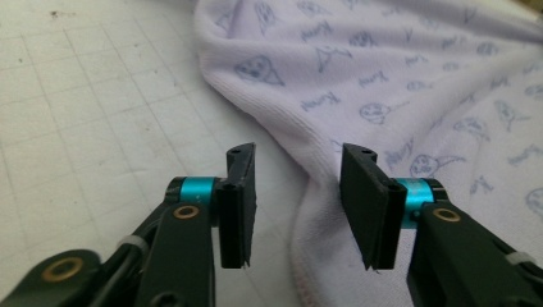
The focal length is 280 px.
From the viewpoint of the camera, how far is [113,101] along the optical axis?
0.136m

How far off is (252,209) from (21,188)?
8.9 centimetres

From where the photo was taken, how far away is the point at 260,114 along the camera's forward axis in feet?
0.438

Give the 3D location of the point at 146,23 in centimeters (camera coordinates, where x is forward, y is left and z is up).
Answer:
(17.6, 7.9, 8.3)

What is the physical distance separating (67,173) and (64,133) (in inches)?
0.84

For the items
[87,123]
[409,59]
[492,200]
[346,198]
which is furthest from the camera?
[409,59]

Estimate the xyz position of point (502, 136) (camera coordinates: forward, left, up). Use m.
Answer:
(0.178, -0.150, 0.010)

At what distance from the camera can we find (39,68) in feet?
0.454

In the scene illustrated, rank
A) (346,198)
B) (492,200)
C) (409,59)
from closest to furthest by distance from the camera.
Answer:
1. (346,198)
2. (492,200)
3. (409,59)

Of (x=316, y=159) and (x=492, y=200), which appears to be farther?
(x=492, y=200)

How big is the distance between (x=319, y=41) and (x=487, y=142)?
4.93 inches

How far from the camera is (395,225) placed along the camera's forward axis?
7.3cm

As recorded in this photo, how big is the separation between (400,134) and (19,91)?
19.3 cm

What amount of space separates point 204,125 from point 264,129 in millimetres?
30

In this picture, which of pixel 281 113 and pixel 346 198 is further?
pixel 281 113

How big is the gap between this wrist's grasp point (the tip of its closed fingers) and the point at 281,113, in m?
0.031

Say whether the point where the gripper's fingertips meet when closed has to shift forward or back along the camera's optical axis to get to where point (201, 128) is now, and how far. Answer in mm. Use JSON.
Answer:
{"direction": "forward", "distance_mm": 26}

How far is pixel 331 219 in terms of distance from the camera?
10.0cm

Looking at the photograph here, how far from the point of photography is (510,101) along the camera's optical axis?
0.198 meters

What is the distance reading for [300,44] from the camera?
0.174m

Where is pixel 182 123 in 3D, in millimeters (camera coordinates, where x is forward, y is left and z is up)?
(137, 44, 14)

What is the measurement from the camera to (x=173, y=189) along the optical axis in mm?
79

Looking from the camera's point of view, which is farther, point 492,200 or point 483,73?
point 483,73

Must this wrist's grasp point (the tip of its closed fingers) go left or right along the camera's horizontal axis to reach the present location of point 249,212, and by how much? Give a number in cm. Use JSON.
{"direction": "left", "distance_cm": 1.7}

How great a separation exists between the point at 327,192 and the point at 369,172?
0.027m

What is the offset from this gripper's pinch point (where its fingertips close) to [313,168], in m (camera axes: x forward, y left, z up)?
(0.000, -0.006, 0.000)

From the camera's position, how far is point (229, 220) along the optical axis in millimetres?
73
